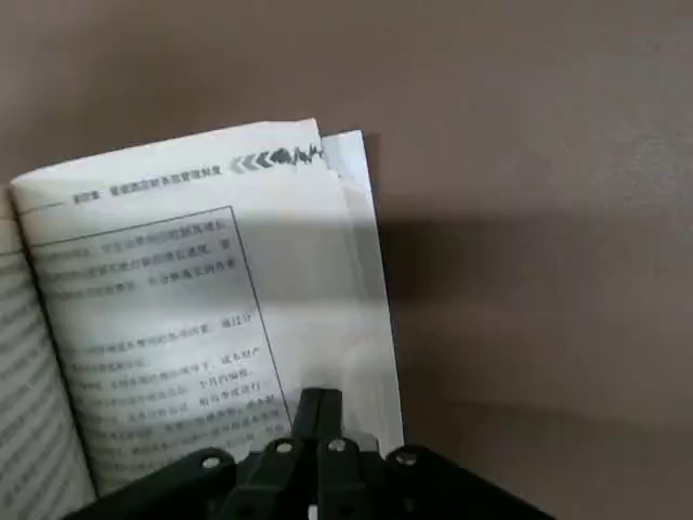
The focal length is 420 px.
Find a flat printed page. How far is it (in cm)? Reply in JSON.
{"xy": [196, 303], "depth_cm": 15.0}
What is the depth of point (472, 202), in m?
0.137
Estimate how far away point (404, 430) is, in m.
0.155
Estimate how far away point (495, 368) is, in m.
0.142
